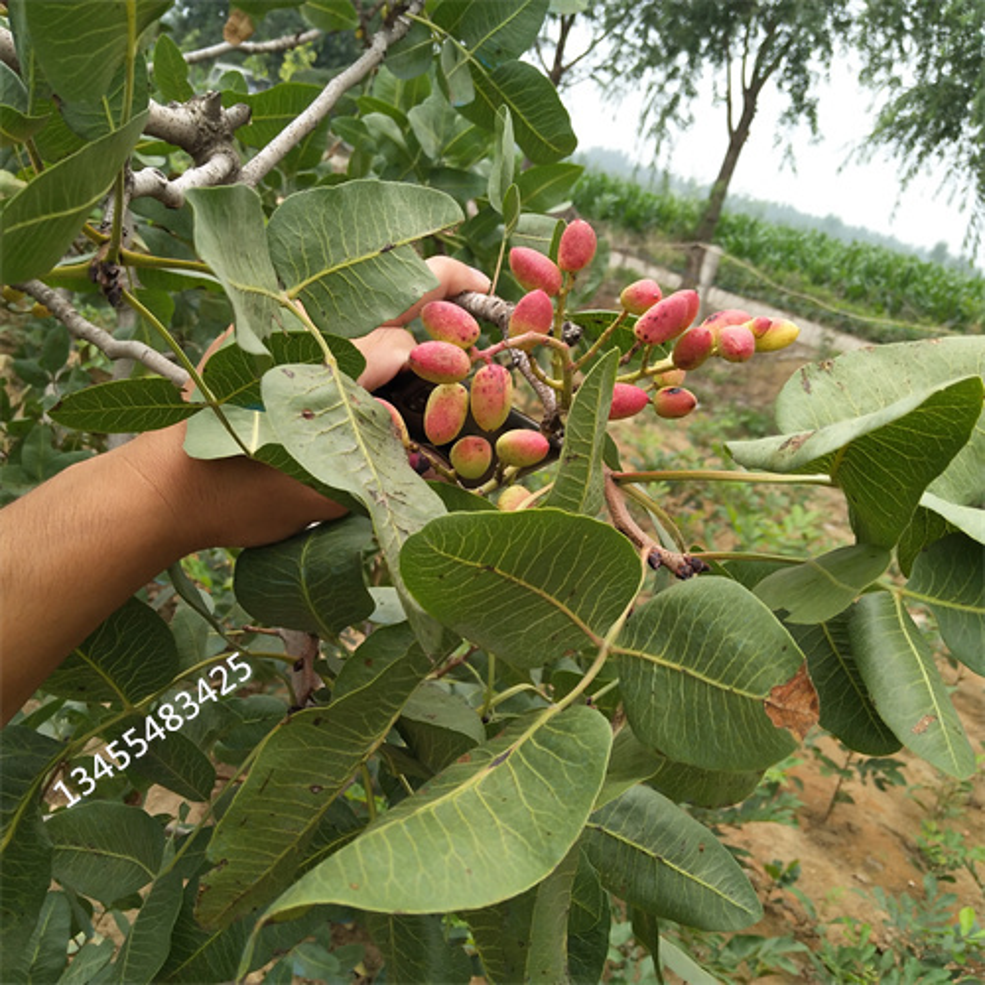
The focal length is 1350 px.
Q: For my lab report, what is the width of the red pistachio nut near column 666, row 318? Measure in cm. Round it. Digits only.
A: 1
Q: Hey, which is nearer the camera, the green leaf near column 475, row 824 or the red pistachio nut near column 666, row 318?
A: green leaf
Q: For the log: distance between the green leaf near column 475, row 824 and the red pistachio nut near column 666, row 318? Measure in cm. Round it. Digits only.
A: 18
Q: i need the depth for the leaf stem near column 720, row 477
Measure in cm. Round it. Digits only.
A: 41
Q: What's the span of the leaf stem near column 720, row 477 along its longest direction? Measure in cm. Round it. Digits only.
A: 7
